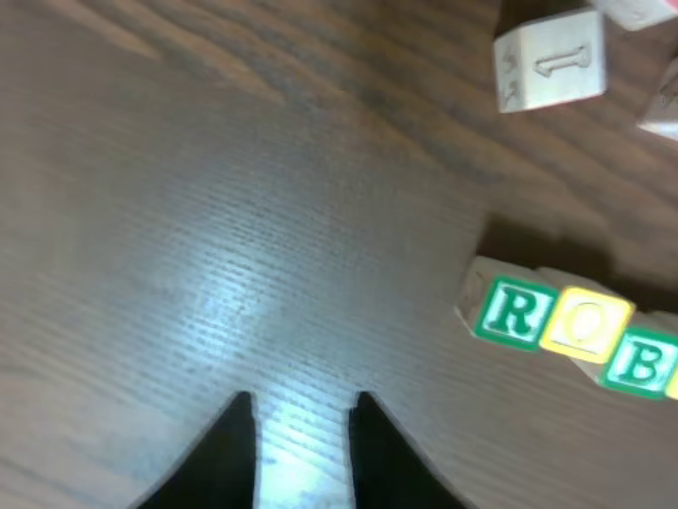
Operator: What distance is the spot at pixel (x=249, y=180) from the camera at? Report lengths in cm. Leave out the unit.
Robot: 21.6
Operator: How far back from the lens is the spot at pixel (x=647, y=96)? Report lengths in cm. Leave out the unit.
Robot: 21.0
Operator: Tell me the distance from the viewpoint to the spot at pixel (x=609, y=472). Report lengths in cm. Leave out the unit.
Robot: 26.1
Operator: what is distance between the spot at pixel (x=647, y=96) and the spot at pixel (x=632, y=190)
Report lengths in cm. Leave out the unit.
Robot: 4.1
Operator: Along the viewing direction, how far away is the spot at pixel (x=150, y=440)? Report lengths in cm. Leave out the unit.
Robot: 25.2
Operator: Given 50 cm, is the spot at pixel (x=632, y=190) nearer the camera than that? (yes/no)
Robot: yes
